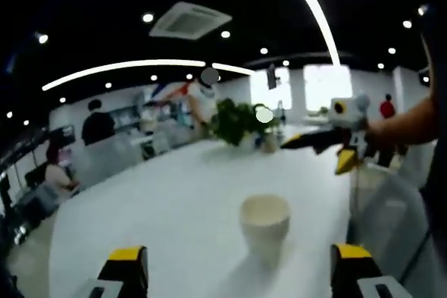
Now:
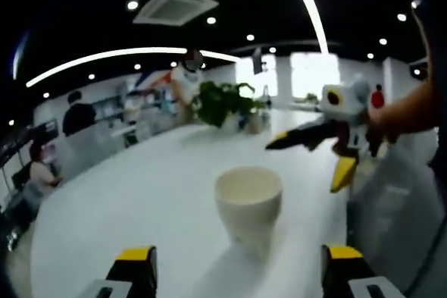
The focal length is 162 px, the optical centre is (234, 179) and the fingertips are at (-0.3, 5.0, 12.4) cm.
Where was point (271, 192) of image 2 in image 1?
[281, 216]
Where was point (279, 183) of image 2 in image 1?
[288, 208]
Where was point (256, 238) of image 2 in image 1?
[269, 251]
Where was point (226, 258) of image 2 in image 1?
[242, 268]
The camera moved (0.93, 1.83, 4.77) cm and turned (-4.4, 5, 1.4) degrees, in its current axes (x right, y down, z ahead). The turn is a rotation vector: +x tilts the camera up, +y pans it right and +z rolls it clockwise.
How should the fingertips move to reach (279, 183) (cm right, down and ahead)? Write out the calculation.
In image 1: (288, 208)
Lens distortion: too large to triangulate
Estimated depth ≈ 16.7 cm
Right of the camera ≈ 4.8 cm
Down from the camera ≈ 0.5 cm
Offset = (right, down, depth) - fingertips = (4.8, 0.5, 16.7) - (-0.3, 5.0, 12.4) = (5.1, -4.5, 4.3) cm
Between the fingers? no
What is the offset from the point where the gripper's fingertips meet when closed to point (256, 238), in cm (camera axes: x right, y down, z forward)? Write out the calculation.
In image 1: (269, 251)
Lens distortion: small
With the camera's turn undone = (269, 251) rotated by (4.4, -5, -1.4) degrees = (255, 235)
Shift in y = 235 - 238 = -3 px, too small to triangulate
Estimated depth ≈ 15.8 cm
Right of the camera ≈ 2.2 cm
Down from the camera ≈ 6.1 cm
Offset = (right, down, depth) - fingertips = (2.2, 6.1, 15.8) - (-0.3, 5.0, 12.4) = (2.5, 1.1, 3.4) cm
Between the fingers? no
